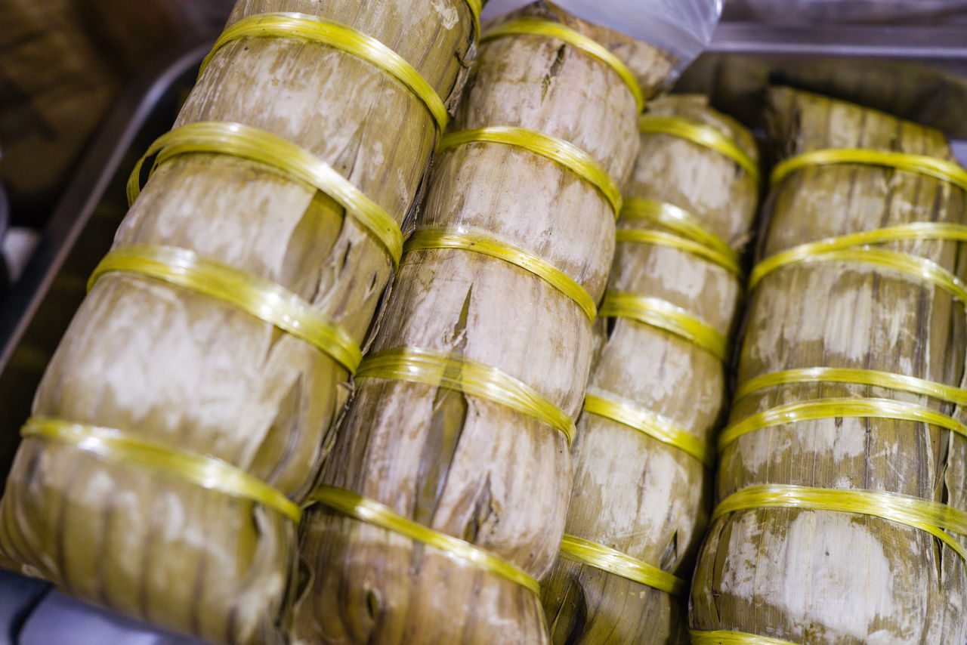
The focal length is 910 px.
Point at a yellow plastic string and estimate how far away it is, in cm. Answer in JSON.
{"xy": [162, 461], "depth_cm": 23.6}
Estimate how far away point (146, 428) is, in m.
0.24
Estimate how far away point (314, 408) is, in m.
0.26
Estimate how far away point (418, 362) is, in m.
0.28
